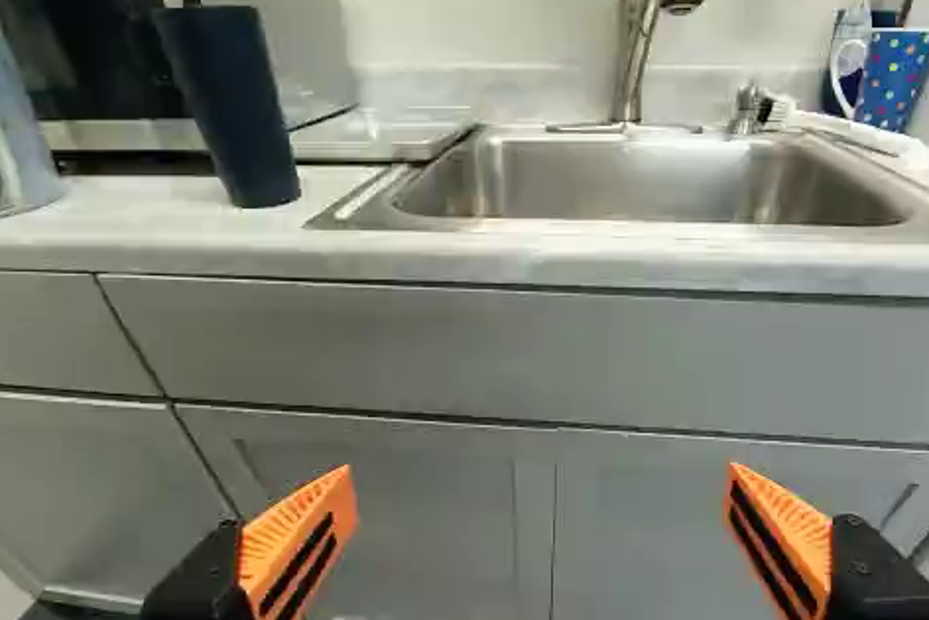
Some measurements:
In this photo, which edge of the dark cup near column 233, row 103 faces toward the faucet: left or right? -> right
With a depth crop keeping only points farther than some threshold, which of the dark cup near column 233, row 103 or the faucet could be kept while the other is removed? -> the faucet
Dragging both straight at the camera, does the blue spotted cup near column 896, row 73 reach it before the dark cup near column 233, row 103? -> no
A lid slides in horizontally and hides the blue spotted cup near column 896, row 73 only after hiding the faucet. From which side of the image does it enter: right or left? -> left
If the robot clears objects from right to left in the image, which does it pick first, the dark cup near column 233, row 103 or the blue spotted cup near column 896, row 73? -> the blue spotted cup
